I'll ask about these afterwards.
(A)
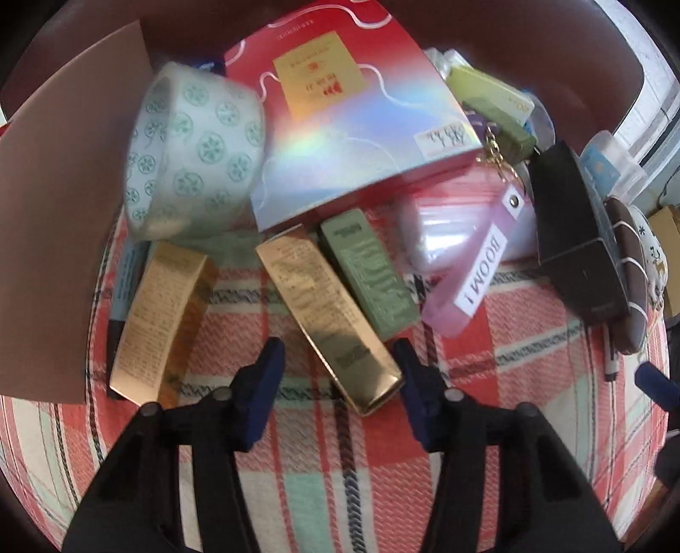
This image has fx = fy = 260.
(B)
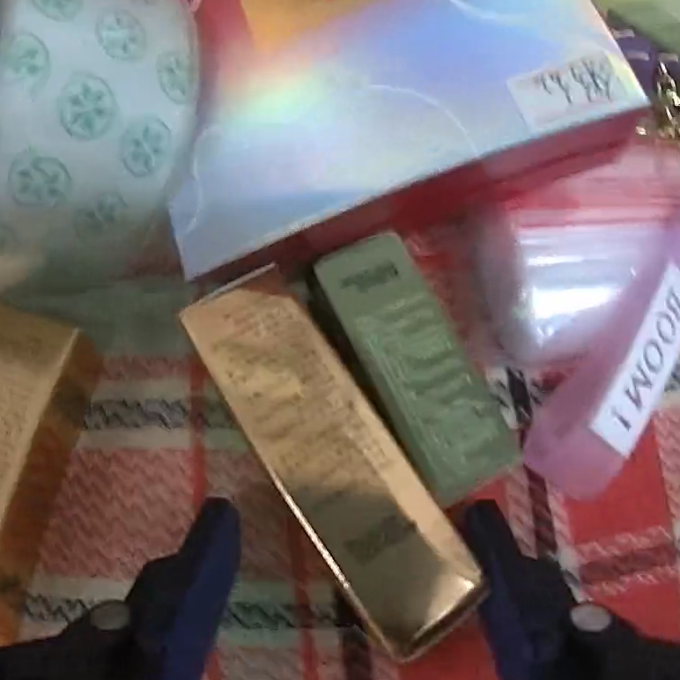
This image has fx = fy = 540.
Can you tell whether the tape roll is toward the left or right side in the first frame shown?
Left.
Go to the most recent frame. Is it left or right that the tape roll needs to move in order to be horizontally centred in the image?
Right.
